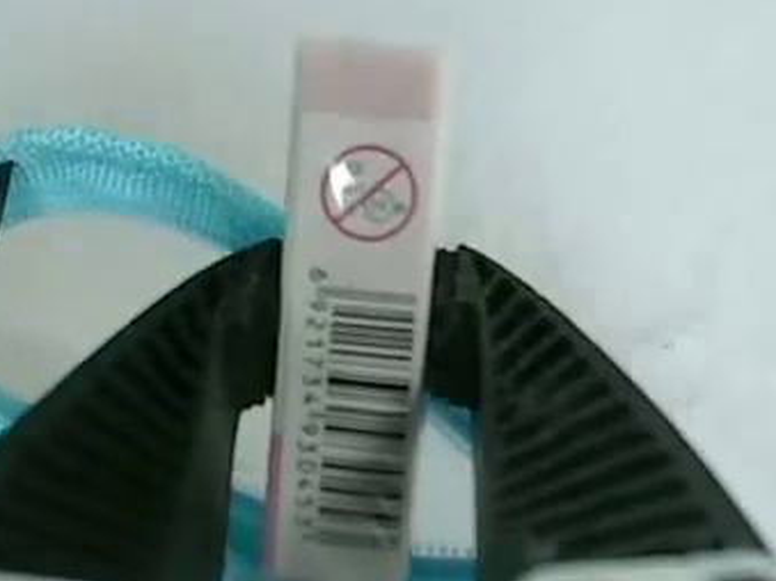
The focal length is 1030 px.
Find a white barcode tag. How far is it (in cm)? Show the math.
Location: (367, 101)
Edge pixels: (281, 314), (425, 325)
Size in pixels = sqrt((425 - 281)^2 + (325 - 314)^2) = 144 px
Physical size: about 1.8 cm
Distance = focal length * physical size / size in pixels = 1030 * 1.8 / 144 = 12.9 cm
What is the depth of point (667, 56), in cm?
36.3
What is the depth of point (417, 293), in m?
0.127
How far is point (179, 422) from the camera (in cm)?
10.3
